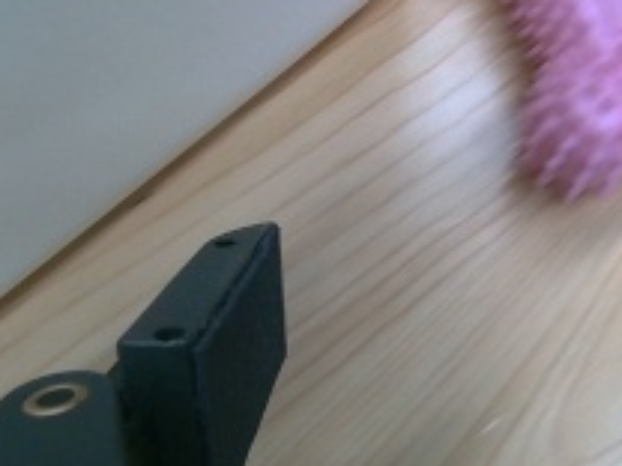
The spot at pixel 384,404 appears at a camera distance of 141 mm.
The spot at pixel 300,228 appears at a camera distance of 159 mm.
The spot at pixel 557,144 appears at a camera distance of 143 mm.
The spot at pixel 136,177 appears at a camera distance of 149 mm.
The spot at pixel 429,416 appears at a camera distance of 139 mm.
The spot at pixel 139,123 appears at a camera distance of 135 mm.
